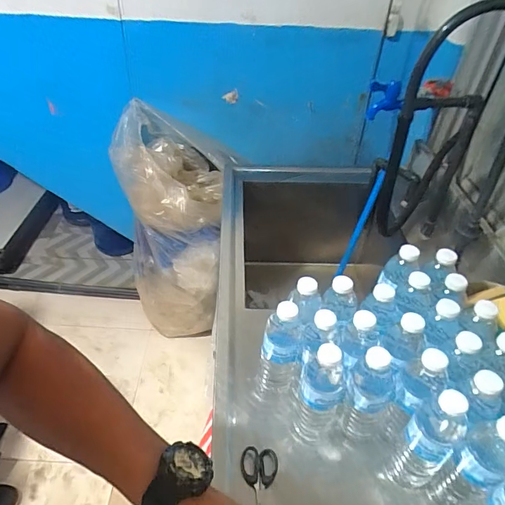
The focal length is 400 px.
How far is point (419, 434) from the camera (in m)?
0.534
